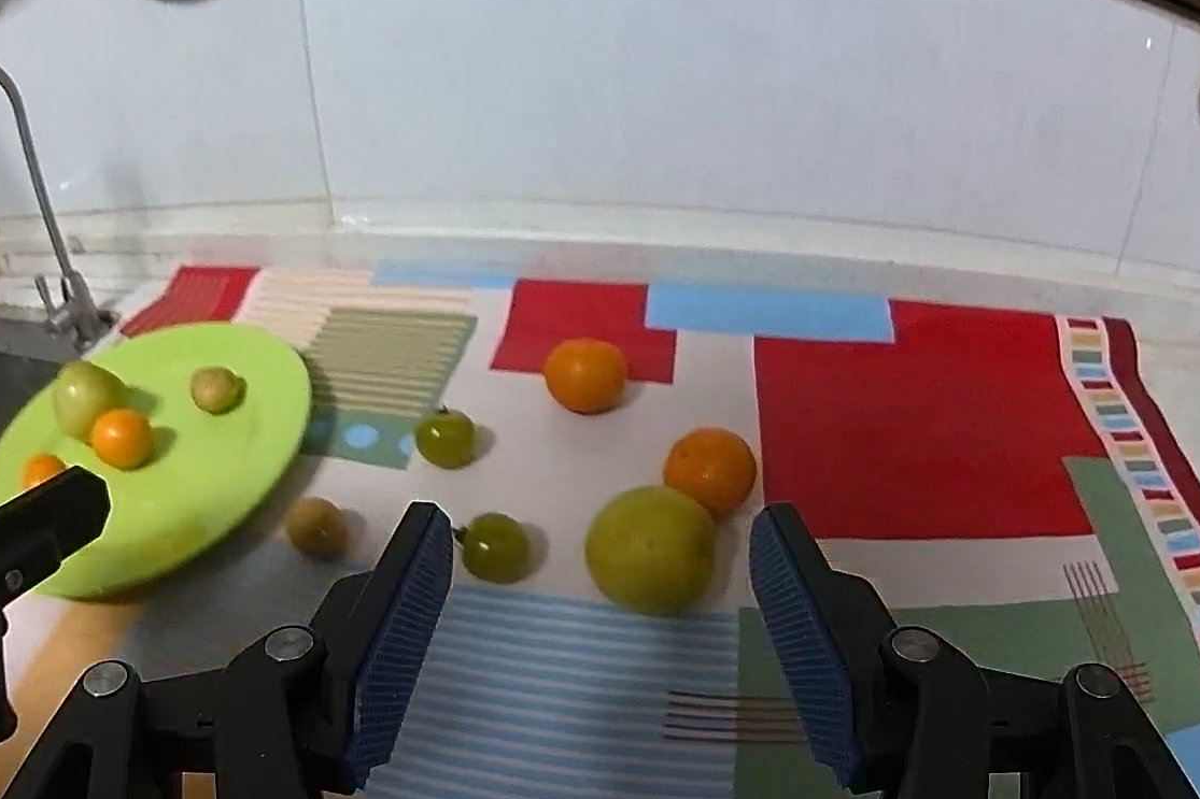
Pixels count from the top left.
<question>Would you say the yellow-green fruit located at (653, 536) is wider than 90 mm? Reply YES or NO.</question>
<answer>NO.</answer>
